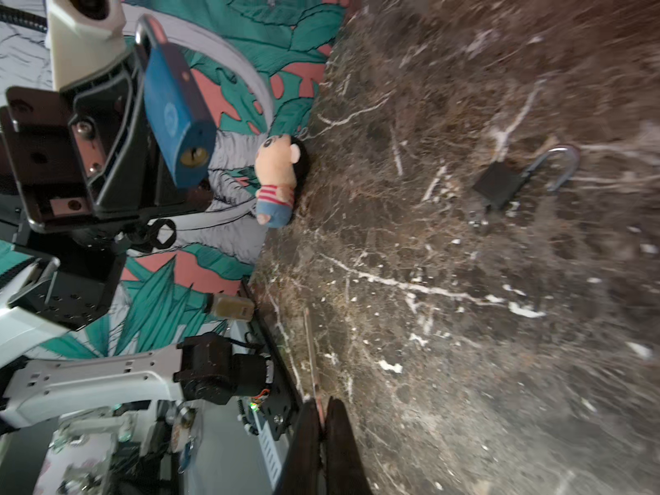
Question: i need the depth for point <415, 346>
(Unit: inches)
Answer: approx. 10.7 in

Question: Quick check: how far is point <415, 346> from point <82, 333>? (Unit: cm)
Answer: approx. 73.2 cm

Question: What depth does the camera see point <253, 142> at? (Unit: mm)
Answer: approx. 654 mm

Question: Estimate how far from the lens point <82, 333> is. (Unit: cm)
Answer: approx. 60.2 cm

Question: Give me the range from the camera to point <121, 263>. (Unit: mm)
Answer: approx. 272 mm

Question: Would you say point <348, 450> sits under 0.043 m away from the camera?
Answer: no

